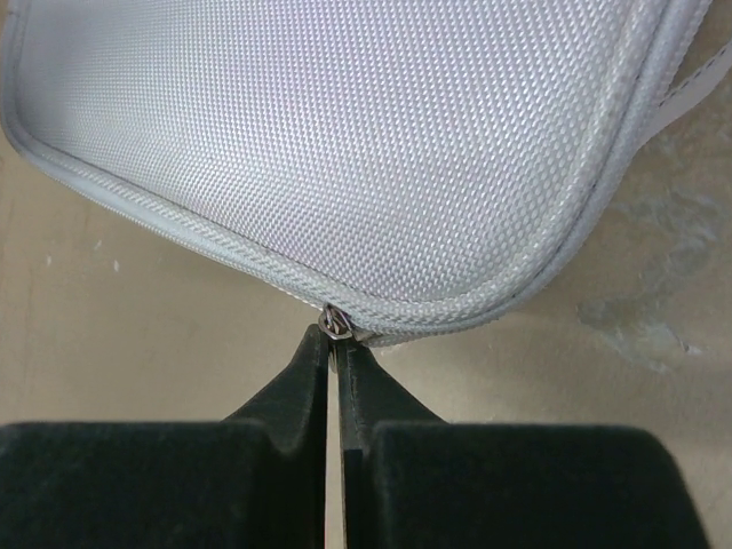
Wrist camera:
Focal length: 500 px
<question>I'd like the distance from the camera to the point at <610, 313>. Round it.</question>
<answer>The depth is 0.17m.</answer>
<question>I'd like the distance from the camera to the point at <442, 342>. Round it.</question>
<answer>The depth is 0.20m.</answer>
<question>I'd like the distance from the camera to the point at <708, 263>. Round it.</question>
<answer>The depth is 0.16m.</answer>
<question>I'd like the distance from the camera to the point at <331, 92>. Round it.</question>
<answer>The depth is 0.12m.</answer>
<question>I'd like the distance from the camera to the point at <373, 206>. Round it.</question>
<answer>The depth is 0.11m.</answer>
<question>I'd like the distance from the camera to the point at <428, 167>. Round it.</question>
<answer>The depth is 0.10m.</answer>
